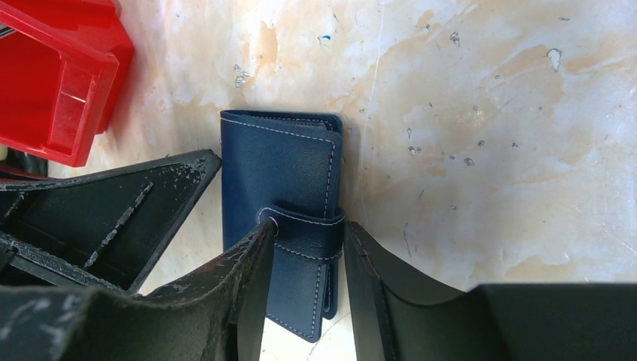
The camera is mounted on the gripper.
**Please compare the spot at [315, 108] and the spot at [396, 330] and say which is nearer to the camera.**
the spot at [396, 330]

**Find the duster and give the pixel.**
I can't spot any duster.

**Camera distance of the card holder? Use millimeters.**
approximately 150 mm

